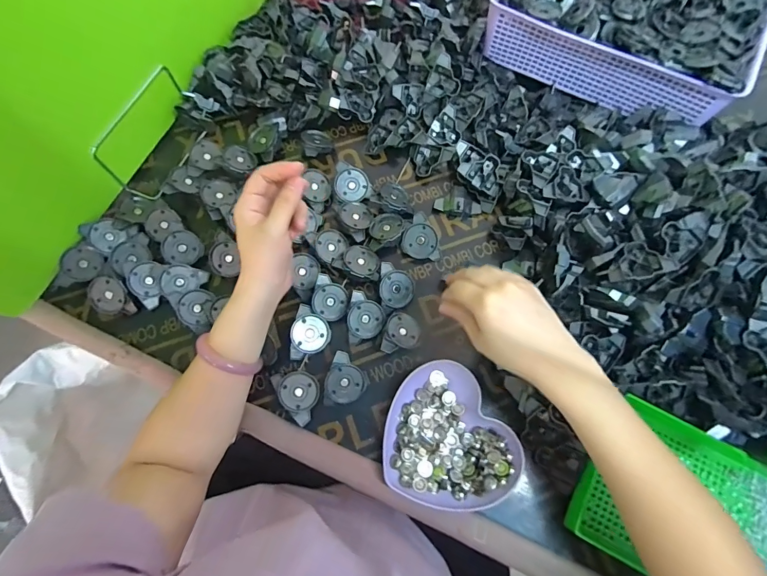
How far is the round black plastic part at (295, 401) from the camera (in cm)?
44.7
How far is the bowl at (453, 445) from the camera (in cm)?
43.0
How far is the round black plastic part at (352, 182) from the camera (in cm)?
52.8
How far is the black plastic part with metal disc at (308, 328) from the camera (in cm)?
46.6
